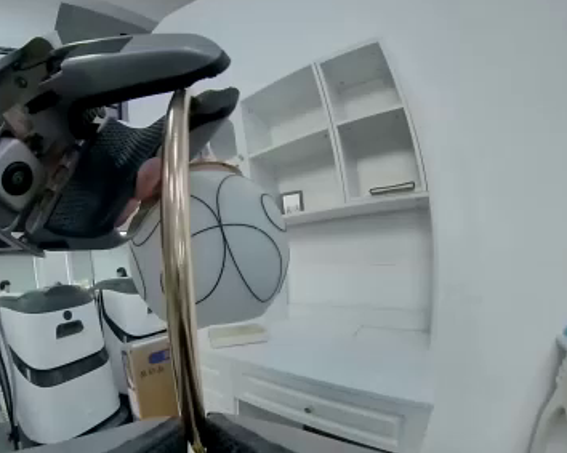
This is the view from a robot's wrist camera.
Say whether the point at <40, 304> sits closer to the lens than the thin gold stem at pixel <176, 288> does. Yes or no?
no
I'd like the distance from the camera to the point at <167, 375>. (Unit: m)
1.066
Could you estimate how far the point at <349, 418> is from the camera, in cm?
52.9
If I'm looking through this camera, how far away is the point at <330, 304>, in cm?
118.8
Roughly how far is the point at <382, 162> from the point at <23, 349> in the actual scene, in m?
1.874
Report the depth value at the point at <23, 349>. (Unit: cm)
58.1
